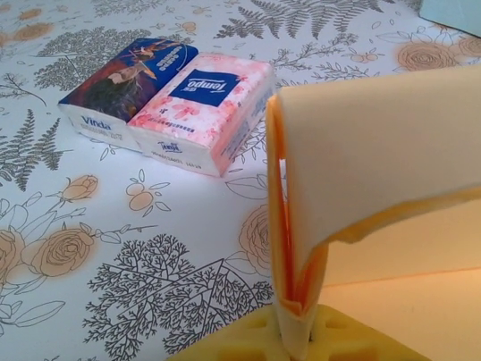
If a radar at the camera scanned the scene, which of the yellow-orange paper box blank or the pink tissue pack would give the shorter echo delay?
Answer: The yellow-orange paper box blank.
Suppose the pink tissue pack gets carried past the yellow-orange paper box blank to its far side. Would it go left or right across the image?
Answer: Right.
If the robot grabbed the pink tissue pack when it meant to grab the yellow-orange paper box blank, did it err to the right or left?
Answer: Left.
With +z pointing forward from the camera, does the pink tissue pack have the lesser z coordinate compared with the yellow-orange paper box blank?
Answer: No.
